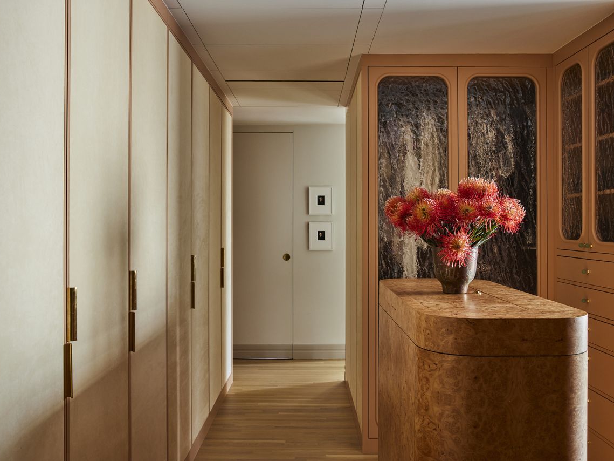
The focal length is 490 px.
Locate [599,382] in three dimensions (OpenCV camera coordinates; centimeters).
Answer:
(158, 82, 263)

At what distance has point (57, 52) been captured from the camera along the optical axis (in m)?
1.31

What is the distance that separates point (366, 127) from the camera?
3.05 meters

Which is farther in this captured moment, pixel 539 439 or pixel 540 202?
pixel 540 202

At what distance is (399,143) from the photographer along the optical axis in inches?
121

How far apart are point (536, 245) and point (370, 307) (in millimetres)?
1139

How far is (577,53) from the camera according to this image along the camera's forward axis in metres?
2.81

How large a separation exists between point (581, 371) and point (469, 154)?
6.39ft

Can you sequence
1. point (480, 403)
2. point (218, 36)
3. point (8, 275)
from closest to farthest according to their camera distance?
point (8, 275) < point (480, 403) < point (218, 36)

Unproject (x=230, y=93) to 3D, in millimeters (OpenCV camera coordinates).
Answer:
(-626, -1118, 4013)

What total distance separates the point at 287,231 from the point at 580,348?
4019mm

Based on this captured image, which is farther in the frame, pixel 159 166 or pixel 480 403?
pixel 159 166

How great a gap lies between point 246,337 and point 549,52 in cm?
382

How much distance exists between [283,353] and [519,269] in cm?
286

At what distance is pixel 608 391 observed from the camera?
2546 mm

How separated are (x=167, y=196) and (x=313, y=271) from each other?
301 centimetres

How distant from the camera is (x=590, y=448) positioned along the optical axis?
2.70m

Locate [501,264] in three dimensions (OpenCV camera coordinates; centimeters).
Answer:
(125, 22, 313)

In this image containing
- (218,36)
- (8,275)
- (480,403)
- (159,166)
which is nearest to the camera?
(8,275)

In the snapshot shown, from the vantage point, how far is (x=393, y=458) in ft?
5.90

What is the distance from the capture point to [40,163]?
1.24 metres

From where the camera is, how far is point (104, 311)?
163 cm

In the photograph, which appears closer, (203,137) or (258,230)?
(203,137)
